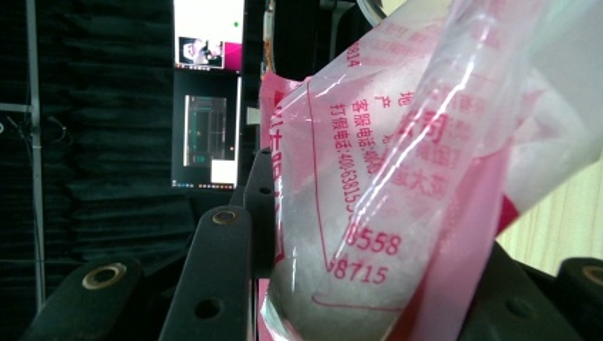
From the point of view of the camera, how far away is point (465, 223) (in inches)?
2.48

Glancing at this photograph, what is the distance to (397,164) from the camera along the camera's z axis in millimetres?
67

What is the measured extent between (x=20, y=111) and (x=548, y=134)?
2531 millimetres

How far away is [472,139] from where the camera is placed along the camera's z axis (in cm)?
6.4

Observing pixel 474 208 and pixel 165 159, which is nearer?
pixel 474 208

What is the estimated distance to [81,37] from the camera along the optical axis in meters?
1.842

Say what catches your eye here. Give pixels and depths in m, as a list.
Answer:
- bag [370, 206]: 0.067 m

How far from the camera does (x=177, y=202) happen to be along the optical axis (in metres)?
2.015

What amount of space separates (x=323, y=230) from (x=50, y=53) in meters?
2.426

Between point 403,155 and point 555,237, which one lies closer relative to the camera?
point 403,155

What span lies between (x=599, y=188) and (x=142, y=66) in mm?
2159

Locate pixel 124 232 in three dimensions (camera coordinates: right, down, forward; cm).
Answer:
(-115.3, 41.0, 200.9)

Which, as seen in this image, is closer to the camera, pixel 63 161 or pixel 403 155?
pixel 403 155

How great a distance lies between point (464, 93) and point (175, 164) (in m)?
1.884

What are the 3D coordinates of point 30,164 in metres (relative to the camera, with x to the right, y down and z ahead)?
(-1.679, -0.037, 1.902)

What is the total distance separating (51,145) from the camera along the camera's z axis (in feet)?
6.232

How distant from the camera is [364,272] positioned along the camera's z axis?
0.067 m

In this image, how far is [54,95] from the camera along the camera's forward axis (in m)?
1.868
